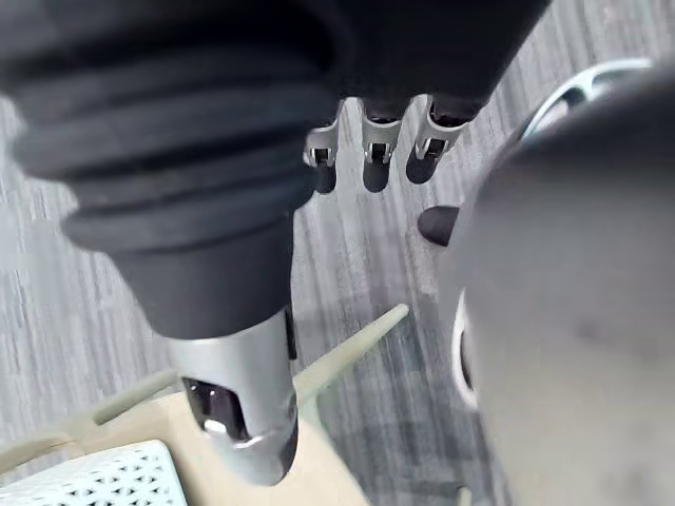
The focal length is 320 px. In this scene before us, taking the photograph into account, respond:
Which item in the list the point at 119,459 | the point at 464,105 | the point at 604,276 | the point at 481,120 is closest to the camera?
the point at 604,276

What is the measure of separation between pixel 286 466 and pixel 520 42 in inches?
4.62

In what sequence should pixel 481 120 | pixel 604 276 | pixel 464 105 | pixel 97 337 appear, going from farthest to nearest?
pixel 97 337, pixel 481 120, pixel 464 105, pixel 604 276

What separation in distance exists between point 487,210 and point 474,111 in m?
0.039

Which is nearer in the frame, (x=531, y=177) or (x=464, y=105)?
(x=531, y=177)

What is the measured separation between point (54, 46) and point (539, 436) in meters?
0.114

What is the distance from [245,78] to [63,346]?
1.508 metres

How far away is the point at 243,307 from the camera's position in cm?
6.3

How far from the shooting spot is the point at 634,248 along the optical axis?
0.078 metres

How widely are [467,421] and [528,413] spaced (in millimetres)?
567

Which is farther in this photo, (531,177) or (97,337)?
(97,337)

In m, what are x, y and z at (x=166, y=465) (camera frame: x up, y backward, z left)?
(-0.152, -0.238, 0.124)

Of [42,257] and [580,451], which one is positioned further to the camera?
[42,257]

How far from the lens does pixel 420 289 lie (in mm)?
577

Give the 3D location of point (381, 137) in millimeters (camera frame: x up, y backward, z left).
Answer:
(56, -141, -23)

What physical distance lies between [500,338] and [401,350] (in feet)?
1.769

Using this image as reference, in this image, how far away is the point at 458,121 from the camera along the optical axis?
0.119m

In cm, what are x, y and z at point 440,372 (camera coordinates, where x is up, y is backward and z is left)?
(-19.4, -56.8, -19.9)

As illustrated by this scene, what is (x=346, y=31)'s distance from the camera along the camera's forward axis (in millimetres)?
55

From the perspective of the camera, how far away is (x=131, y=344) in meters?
0.964

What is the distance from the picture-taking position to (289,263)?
75 mm

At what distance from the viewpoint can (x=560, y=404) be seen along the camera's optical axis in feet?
0.217

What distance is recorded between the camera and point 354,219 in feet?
2.055
